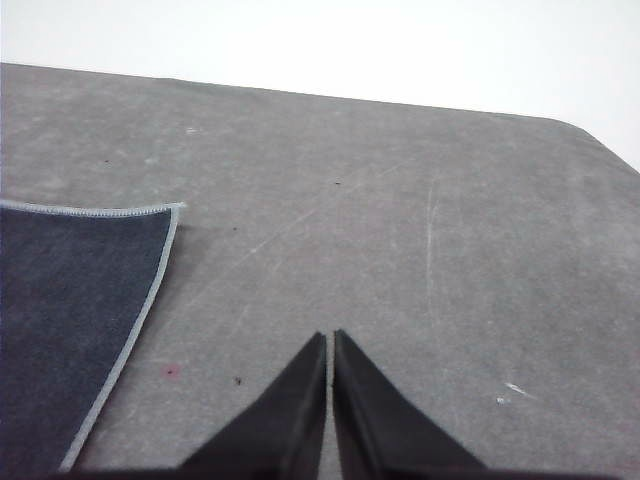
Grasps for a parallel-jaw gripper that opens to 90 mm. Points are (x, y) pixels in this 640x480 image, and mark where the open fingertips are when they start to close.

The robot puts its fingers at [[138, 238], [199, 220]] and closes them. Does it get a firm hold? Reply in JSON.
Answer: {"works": true}

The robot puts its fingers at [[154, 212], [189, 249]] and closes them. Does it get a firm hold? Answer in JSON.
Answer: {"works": false, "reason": "slips"}

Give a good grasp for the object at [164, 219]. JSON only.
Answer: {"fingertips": [[124, 238], [207, 219]]}

